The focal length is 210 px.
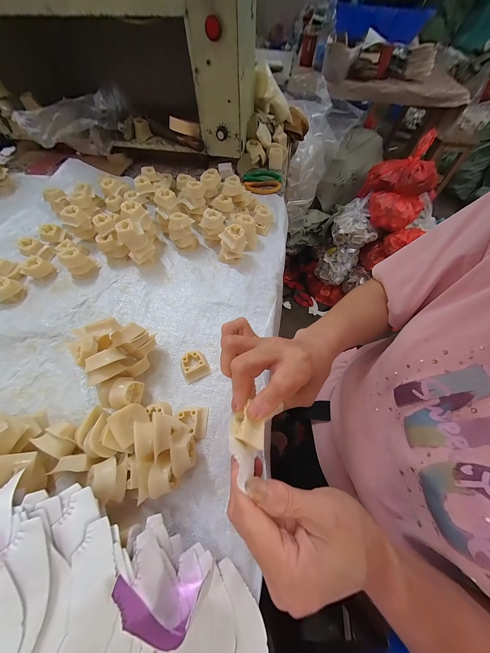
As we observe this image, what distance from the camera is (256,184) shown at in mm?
559

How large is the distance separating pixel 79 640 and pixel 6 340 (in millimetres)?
376

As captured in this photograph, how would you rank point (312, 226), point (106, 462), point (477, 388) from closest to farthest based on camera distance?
point (477, 388) → point (106, 462) → point (312, 226)

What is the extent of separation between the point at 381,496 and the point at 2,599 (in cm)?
33.2

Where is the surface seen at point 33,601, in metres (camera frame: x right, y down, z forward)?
(-0.144, 0.188, 0.144)

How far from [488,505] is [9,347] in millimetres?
571

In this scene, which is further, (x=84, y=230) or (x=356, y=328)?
(x=84, y=230)

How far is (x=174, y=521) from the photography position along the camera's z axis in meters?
0.230

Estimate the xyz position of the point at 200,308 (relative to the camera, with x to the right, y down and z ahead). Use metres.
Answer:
(-0.078, -0.032, 0.371)

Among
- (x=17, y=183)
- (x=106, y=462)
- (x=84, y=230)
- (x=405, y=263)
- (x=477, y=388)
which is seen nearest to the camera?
(x=477, y=388)

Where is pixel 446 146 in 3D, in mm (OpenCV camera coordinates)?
(1308, -1168, 1368)

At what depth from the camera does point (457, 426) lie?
179mm

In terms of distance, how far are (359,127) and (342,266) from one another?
768 millimetres

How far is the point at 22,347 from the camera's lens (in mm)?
330

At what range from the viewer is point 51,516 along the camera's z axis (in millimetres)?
169

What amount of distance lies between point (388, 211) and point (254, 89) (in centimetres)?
76.1

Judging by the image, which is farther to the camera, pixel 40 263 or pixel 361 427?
pixel 40 263

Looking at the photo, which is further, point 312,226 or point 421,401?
point 312,226

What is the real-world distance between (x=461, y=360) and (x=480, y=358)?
11 mm

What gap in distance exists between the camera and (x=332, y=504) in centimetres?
13.9

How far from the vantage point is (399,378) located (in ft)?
0.736

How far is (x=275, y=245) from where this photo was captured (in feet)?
1.477

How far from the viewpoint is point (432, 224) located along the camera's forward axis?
102.4cm
